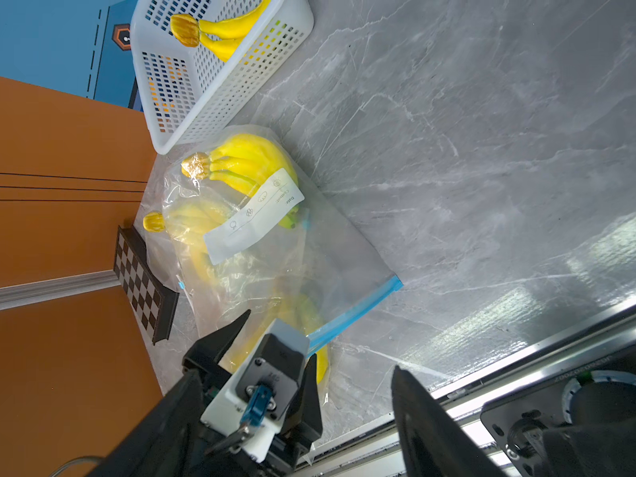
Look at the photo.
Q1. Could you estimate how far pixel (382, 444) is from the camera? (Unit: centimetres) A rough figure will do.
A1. 37 cm

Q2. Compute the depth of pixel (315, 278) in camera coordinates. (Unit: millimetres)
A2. 403 mm

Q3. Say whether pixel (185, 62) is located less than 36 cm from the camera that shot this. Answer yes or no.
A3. No

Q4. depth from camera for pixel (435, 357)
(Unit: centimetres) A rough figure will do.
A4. 32 cm

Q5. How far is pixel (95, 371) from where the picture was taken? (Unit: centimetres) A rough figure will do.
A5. 74 cm

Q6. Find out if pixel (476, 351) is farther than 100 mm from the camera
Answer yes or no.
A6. Yes

